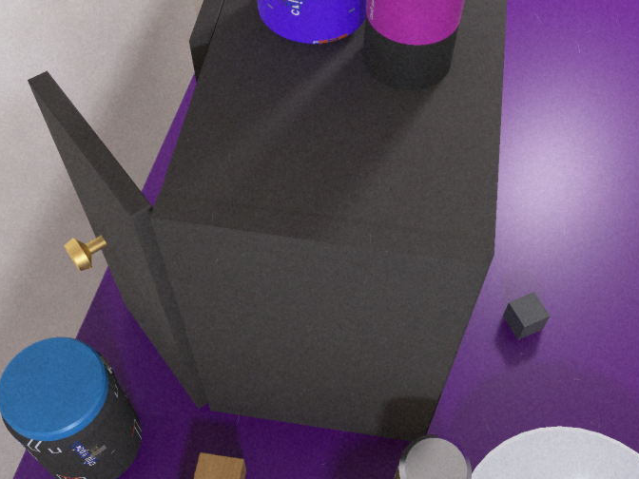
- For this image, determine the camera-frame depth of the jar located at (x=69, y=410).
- The camera is 581 mm from the jar located at (x=69, y=410).
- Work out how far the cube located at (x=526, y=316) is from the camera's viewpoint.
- The depth is 746 mm.
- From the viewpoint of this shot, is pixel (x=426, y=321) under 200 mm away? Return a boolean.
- False
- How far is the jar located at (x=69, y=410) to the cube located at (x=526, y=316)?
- 419 mm
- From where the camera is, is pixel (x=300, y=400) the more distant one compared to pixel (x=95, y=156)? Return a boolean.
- True
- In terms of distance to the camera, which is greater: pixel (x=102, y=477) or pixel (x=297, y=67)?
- That's pixel (x=102, y=477).
